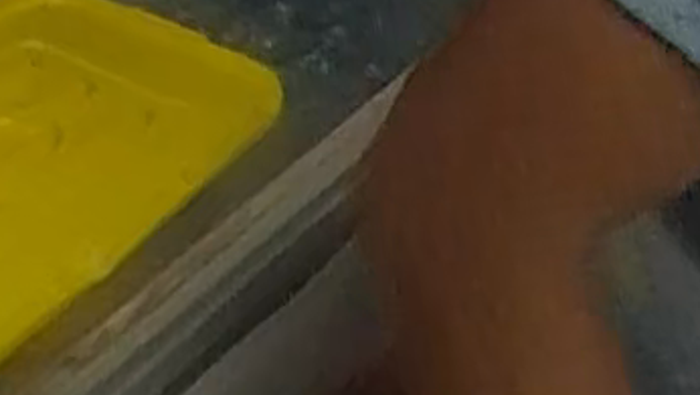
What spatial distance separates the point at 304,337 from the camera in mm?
839

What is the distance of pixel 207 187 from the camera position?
2.602ft

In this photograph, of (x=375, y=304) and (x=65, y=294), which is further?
(x=375, y=304)

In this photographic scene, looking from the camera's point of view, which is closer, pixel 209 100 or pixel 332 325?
pixel 332 325

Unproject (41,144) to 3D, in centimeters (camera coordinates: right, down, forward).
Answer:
(-22.7, -3.9, 83.3)

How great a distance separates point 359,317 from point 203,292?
140 mm

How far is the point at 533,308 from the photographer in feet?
2.724

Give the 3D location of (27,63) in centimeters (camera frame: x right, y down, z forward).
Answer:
(-26.9, -11.1, 94.0)

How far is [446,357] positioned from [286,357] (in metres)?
0.120

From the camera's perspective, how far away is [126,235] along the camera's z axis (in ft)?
2.544

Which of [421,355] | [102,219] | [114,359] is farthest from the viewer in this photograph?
[421,355]

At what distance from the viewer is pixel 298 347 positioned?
84.1 cm

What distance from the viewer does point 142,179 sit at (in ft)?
2.677

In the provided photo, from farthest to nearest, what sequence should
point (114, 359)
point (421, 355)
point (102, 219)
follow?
point (421, 355) → point (102, 219) → point (114, 359)

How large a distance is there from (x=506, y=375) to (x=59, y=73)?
42.8 cm

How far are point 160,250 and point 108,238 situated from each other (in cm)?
4.0

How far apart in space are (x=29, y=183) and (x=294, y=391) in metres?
0.249

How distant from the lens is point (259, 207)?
79.0cm

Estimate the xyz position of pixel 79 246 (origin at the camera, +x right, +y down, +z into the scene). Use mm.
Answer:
(-182, 33, 768)

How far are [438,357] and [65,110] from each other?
1.122 ft

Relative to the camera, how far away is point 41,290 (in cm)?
73.9

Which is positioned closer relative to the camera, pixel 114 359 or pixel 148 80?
pixel 114 359

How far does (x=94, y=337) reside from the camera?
71.2 centimetres
